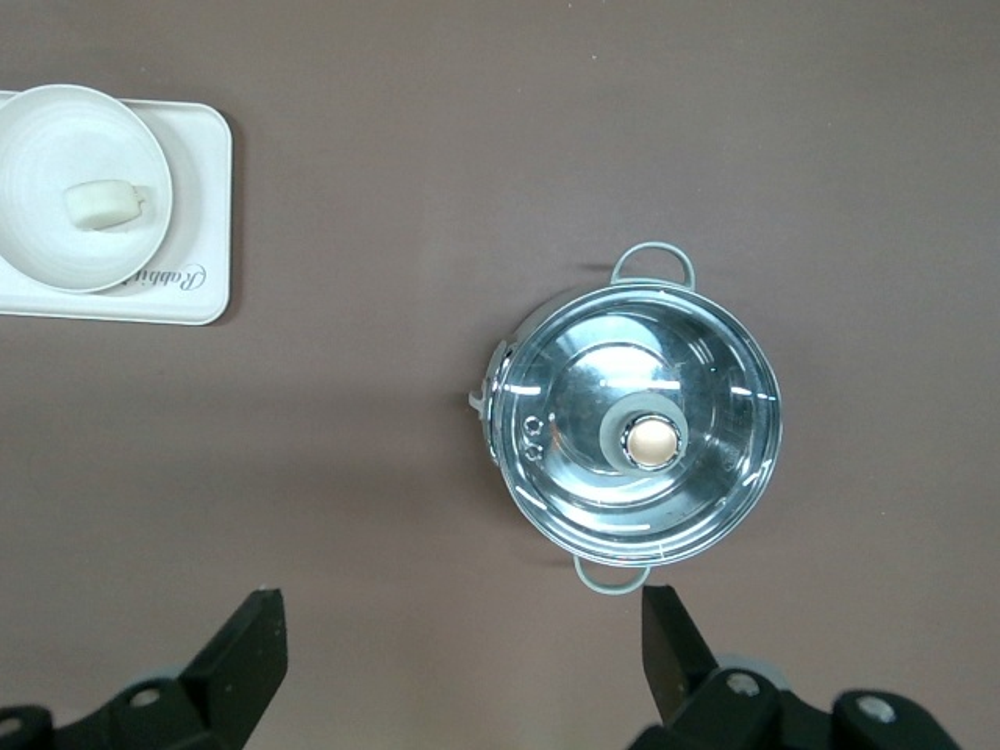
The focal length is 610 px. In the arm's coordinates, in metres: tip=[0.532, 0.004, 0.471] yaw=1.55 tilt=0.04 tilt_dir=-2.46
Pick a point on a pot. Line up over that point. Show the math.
Pot: pixel (627, 405)
Spot straight below the gripper: (497, 410)
Gap right in the picture ≈ 0.104 m
Gap up in the picture ≈ 0.008 m
Picture right, in the arm's axes = (cos(yaw), sin(yaw)) = (cos(1.55), sin(1.55)) = (0.021, 1.000)
Picture up, in the arm's axes = (-sin(yaw), cos(yaw)) = (-1.000, 0.021)
Move = gap right × picture right + gap up × picture up = 0.104 × (0.021, 1.000) + 0.008 × (-1.000, 0.021) = (-0.006, 0.104) m
Target = tip + move = (0.532, 0.004) + (-0.006, 0.104) = (0.526, 0.108) m
Length of the move = √((-0.006)² + 0.104²) = 0.104 m
Lined up already (within 0.02 m)? 0.104 ≥ 0.02, so no
